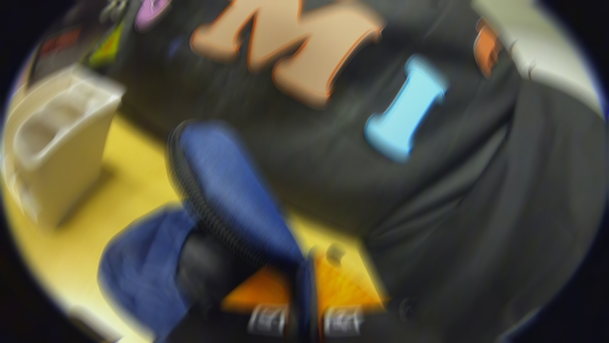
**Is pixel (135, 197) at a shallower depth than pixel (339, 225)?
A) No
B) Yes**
B

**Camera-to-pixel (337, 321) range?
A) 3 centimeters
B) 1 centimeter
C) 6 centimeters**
C

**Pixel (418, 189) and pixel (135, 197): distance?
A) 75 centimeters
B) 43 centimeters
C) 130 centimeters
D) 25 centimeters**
A

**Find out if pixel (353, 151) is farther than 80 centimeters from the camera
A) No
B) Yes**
A

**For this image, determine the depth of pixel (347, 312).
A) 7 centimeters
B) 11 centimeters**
A

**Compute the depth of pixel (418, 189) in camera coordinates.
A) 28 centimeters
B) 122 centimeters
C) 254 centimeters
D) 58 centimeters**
D

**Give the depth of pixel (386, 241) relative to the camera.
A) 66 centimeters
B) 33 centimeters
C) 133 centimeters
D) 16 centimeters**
A

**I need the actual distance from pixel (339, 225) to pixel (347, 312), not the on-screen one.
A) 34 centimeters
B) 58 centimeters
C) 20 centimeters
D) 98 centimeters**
B

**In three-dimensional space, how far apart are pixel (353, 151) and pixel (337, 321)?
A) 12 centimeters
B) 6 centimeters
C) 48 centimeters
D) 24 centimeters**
C

